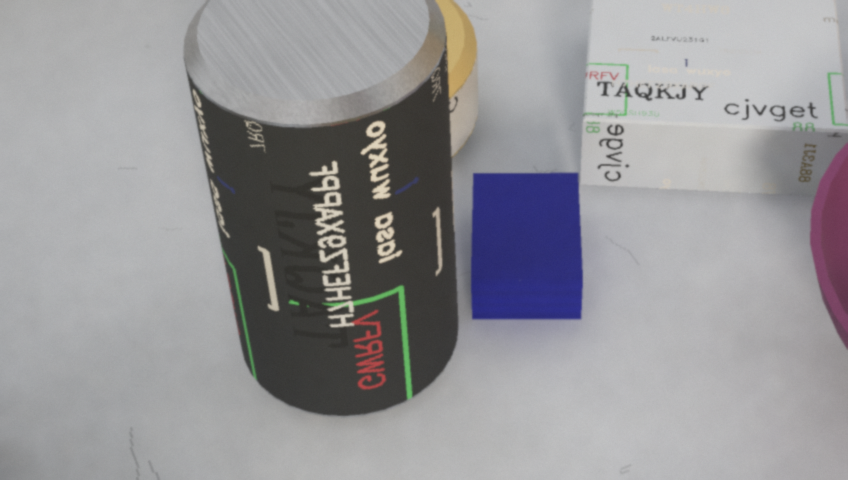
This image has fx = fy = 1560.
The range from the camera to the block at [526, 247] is 18.7 inches.
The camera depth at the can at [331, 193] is 15.2 inches.
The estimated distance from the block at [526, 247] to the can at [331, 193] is 4.1 inches.
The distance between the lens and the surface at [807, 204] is 20.0 inches.
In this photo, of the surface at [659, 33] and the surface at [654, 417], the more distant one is the surface at [659, 33].
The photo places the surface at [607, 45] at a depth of 20.5 inches.
